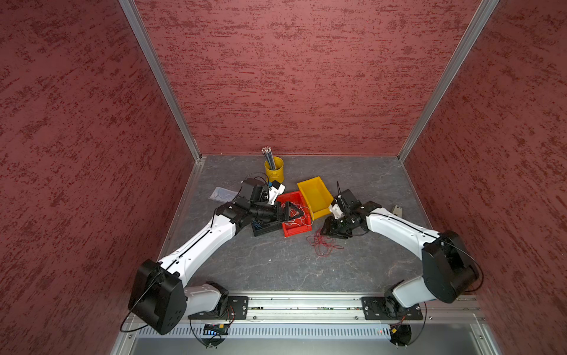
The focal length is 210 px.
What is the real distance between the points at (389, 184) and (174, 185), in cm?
108.3
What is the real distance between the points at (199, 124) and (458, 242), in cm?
113.7
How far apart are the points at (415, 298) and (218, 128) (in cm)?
106.7
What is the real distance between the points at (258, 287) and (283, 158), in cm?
68.5
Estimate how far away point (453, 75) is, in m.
0.88
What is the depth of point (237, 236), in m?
0.93
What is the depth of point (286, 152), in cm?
125.0
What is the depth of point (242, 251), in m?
0.89
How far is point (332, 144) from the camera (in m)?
1.21
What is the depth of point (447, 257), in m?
0.50
